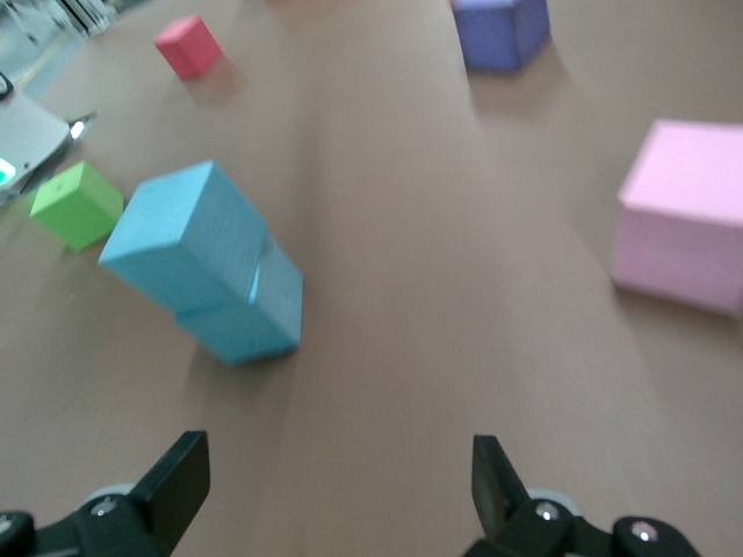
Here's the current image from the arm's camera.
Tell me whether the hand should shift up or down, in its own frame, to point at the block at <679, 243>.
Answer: up
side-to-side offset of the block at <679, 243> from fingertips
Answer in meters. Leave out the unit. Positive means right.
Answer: +0.156
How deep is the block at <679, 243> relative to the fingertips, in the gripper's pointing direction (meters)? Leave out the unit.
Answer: 0.054
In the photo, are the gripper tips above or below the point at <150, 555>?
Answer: above
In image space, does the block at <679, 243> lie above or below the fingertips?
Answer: above
